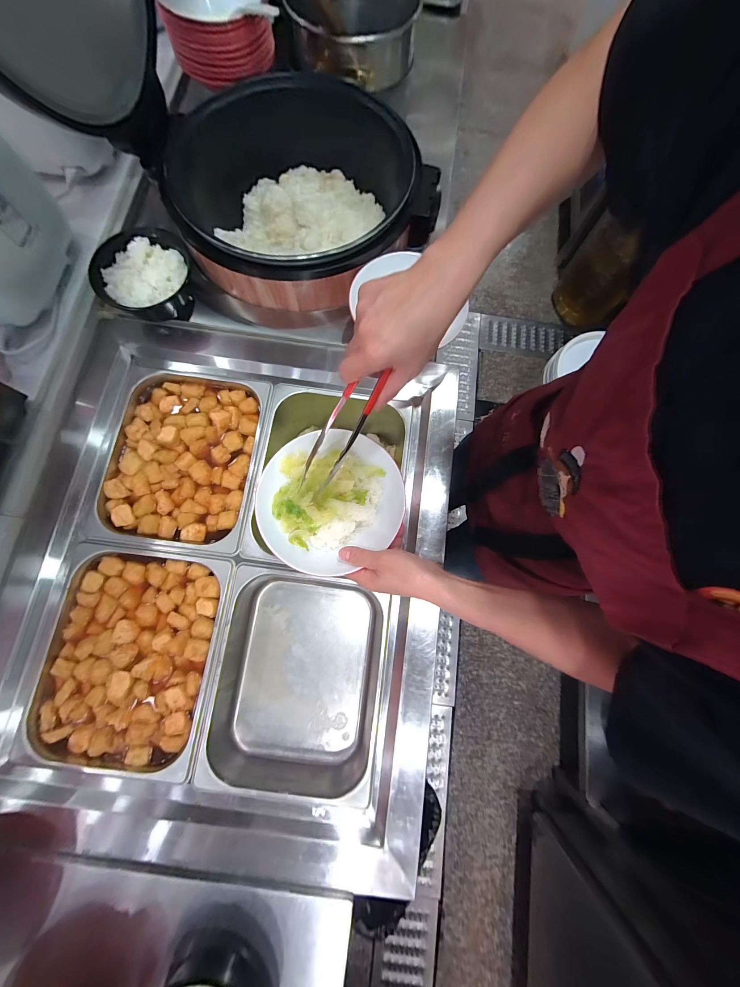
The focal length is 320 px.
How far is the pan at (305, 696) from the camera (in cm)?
51.5
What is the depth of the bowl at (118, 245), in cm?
57.7
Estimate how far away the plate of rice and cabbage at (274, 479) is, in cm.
42.7
